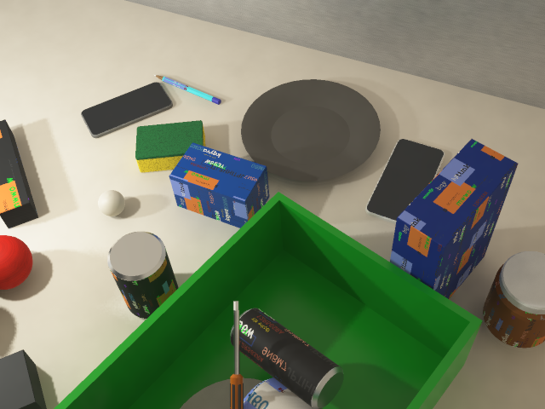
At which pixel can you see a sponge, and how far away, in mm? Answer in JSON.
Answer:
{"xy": [166, 144], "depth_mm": 1053}

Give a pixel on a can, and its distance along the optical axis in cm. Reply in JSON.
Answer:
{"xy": [142, 272], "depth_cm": 82.7}

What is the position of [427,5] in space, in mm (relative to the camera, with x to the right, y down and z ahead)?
(243, -313, 1053)

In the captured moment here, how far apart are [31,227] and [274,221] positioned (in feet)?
1.272

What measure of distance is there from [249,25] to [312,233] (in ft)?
1.782

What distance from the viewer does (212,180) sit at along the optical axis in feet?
3.141

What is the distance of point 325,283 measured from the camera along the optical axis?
927mm

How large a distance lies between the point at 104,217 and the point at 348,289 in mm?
389

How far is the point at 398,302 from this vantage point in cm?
83.7

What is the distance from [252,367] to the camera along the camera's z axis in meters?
0.858

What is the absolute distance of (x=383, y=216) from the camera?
0.983 meters

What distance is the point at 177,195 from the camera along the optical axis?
1.000m

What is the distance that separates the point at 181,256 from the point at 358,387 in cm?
31.4

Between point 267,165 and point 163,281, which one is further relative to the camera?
point 267,165

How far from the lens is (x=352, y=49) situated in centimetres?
118.8

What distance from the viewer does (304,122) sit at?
3.648ft

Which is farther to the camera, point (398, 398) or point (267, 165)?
point (267, 165)

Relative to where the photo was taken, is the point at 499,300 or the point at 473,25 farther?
the point at 473,25

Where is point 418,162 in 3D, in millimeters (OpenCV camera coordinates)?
(227, -66, 1041)
